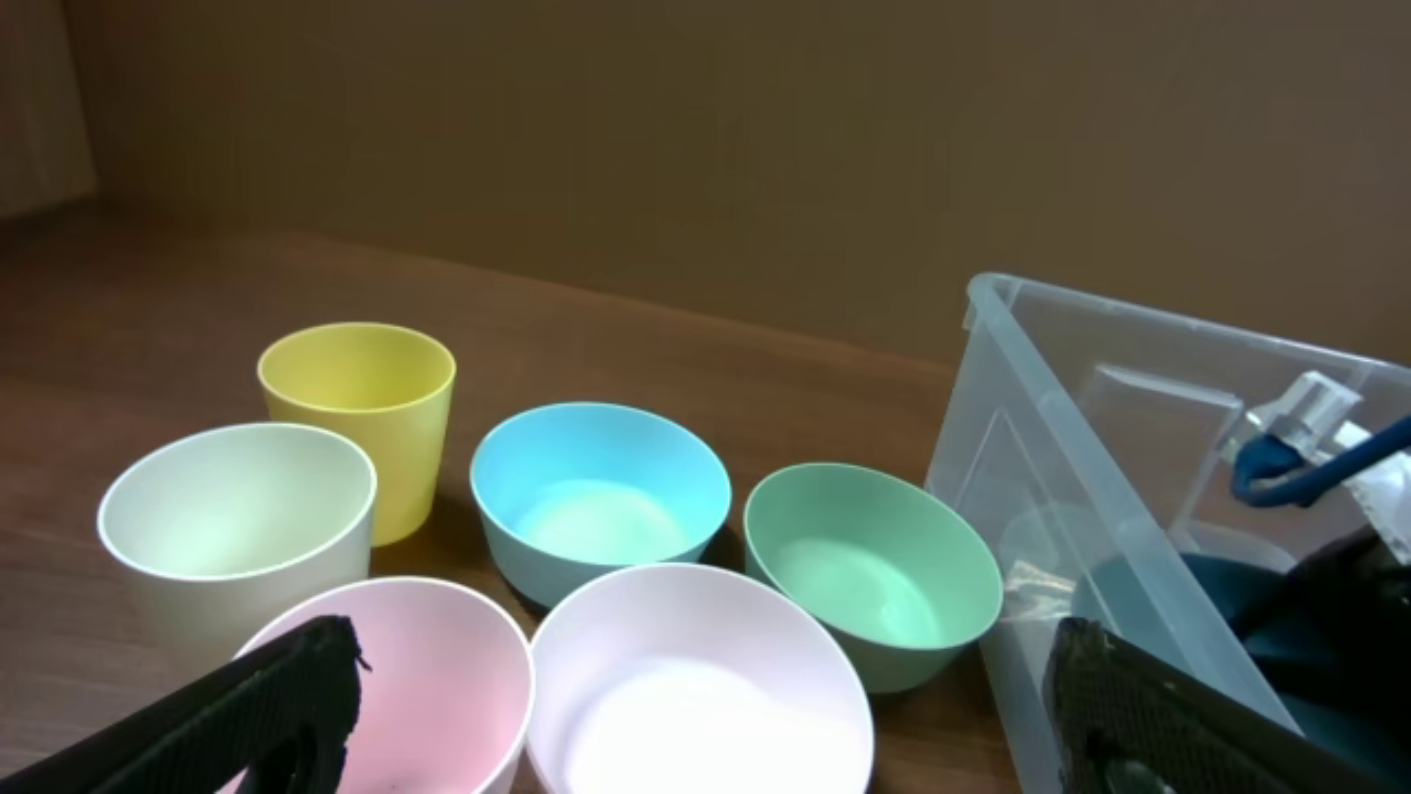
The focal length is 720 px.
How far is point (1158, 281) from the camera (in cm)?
58.3
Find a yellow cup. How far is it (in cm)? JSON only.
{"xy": [356, 376], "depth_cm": 33.4}
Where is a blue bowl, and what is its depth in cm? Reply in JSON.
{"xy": [600, 484], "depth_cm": 38.8}
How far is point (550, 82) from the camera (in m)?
0.546
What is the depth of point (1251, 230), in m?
0.558
